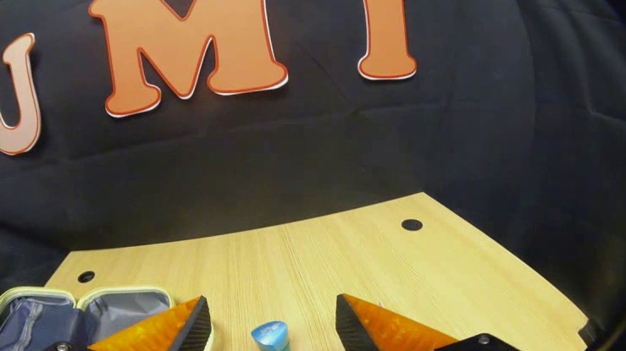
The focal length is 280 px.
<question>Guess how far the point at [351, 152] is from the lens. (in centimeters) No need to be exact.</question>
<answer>64</answer>
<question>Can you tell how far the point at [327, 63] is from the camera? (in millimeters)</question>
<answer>510</answer>
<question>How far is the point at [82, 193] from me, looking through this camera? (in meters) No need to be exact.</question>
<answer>0.47</answer>
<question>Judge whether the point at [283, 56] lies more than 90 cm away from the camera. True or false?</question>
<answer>False.</answer>
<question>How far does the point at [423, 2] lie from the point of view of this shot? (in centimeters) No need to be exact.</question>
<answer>49</answer>
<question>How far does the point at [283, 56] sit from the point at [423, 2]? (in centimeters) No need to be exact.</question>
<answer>40</answer>
